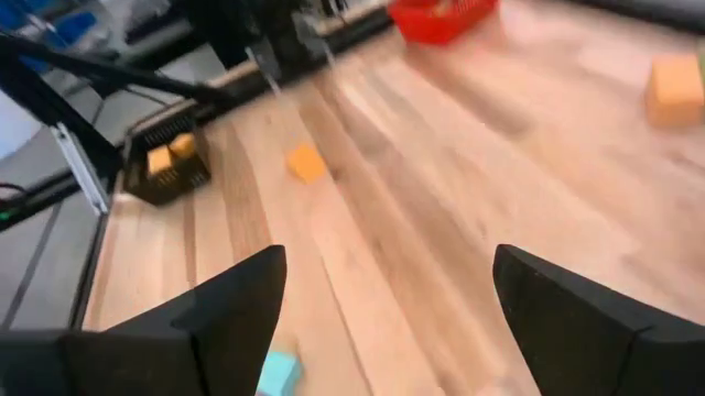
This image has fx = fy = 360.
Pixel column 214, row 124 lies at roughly 612 millimetres from the camera.
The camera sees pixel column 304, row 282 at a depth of 332 millimetres.
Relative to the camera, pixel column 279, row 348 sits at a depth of 296 millimetres.
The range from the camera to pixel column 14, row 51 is 471 millimetres.
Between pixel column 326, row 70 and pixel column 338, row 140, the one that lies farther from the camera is pixel column 326, row 70.
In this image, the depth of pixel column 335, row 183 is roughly 408 millimetres.
